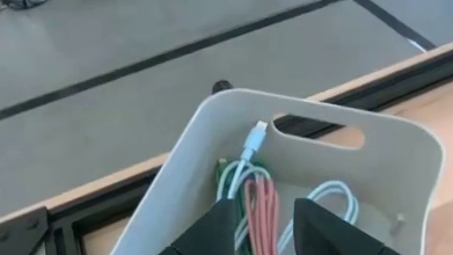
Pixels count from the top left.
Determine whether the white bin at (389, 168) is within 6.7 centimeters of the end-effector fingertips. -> No.
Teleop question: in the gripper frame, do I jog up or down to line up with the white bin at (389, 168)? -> Down.
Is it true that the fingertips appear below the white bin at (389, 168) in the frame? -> Yes.
